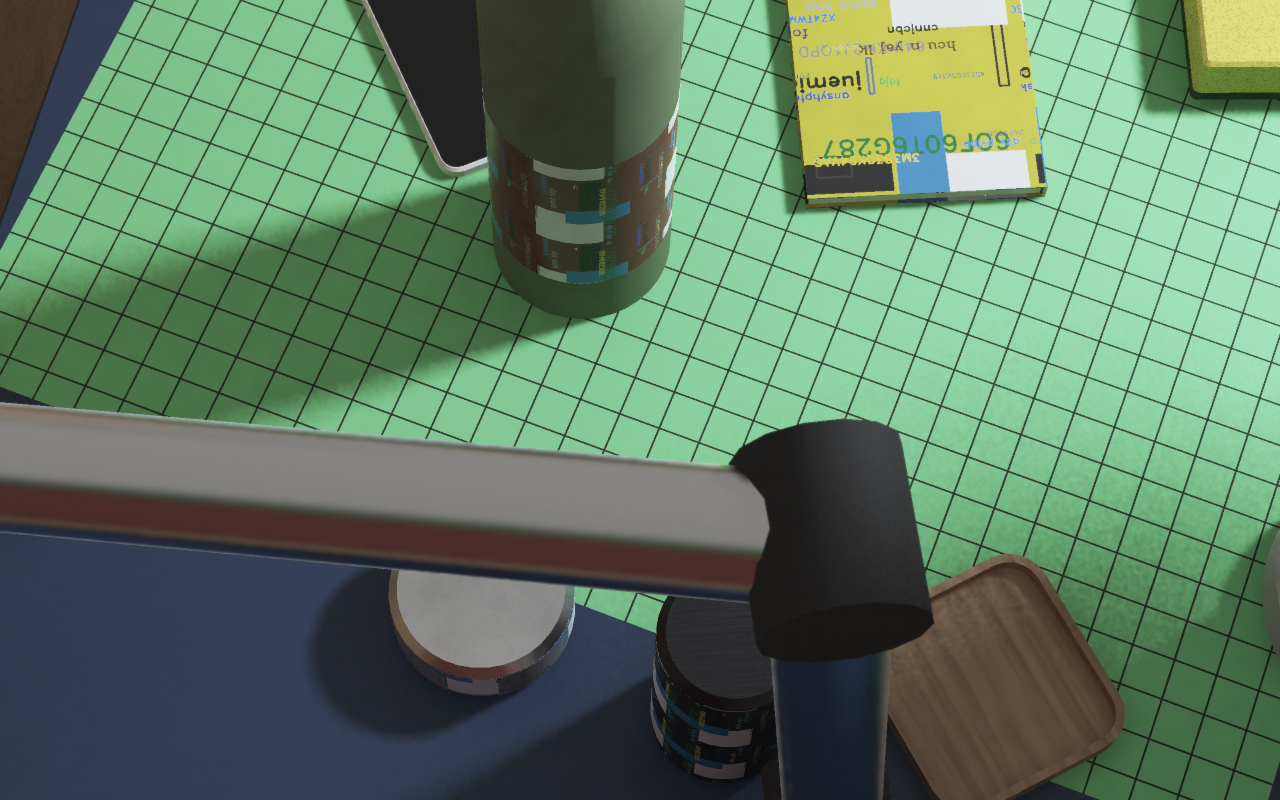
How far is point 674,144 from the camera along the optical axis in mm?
1236

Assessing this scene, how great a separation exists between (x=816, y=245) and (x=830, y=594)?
59.0 cm

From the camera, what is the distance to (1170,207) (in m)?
1.362

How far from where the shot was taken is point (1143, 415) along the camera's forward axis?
1317 mm

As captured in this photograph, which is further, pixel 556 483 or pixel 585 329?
pixel 585 329

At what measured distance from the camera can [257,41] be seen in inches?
54.73

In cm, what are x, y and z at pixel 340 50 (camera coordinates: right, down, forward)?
(-15.3, -17.8, 138.9)

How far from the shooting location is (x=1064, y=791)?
4.077ft

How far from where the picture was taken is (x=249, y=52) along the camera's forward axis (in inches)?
54.62

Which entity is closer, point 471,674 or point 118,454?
point 118,454

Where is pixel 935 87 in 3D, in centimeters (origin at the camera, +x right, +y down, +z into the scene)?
(14.9, -15.8, 137.4)

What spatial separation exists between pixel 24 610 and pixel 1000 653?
1.492ft

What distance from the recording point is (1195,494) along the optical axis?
1301 millimetres

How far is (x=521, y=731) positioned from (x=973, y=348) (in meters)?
0.292

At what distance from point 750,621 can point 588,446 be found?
0.624 ft

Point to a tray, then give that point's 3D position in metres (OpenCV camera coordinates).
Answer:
[999, 687], at (0.166, 0.133, 1.258)

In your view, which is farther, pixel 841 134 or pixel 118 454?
pixel 841 134

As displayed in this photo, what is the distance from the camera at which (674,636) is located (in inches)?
44.90
